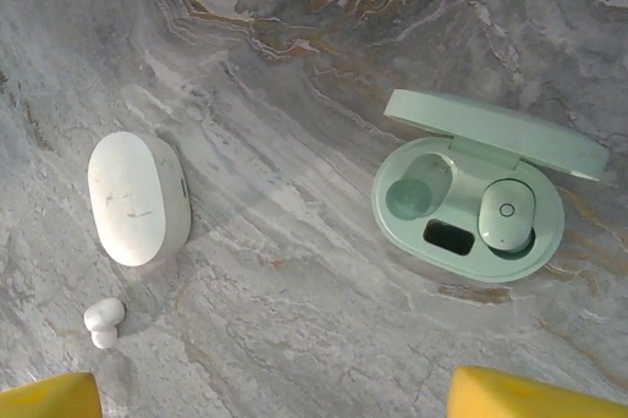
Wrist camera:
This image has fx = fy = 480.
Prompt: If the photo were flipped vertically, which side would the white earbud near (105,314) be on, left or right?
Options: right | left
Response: left

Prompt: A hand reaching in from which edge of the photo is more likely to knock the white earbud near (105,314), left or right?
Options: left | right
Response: left

